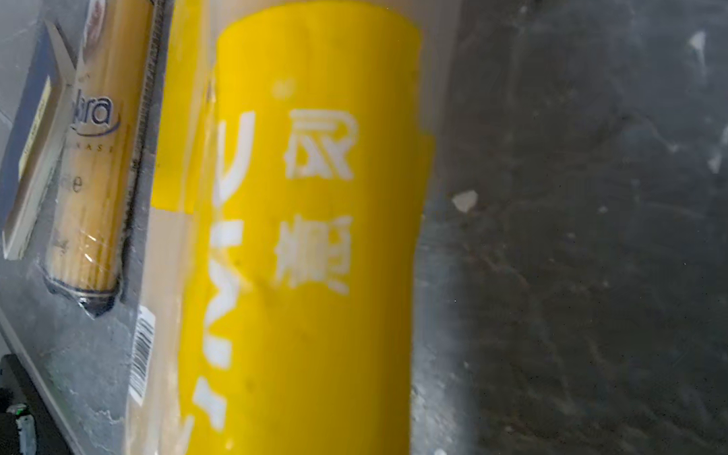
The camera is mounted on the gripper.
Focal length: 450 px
Let me know the depth of point <633, 269>.
12.1cm
So how far away from us is point <385, 98> in this picture?
6.5cm
Give the depth of point <163, 157> relative to the camera.
21.5cm
Compute the norm of the vector from point <385, 98> to point <137, 284>.
25.2cm
Which is nearer to us in this shot, point <137, 284> or point <71, 63>?
Point <137, 284>
